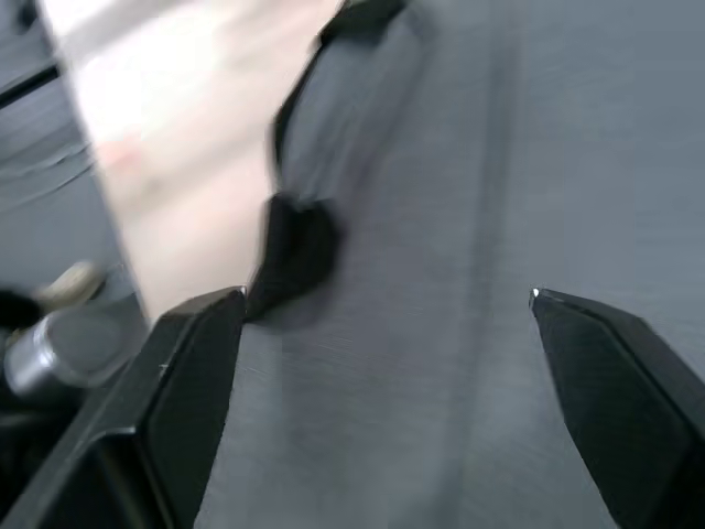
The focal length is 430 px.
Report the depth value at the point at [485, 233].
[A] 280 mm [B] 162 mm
[B] 162 mm
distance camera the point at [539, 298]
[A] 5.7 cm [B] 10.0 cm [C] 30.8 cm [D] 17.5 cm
[B] 10.0 cm
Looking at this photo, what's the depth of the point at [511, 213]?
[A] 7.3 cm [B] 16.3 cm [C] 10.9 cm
[B] 16.3 cm
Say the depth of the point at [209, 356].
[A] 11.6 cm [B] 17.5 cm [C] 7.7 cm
[C] 7.7 cm
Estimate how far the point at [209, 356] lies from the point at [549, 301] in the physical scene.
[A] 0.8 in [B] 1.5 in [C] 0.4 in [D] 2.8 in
[D] 2.8 in
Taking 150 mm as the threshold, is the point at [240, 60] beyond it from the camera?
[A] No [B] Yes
[B] Yes
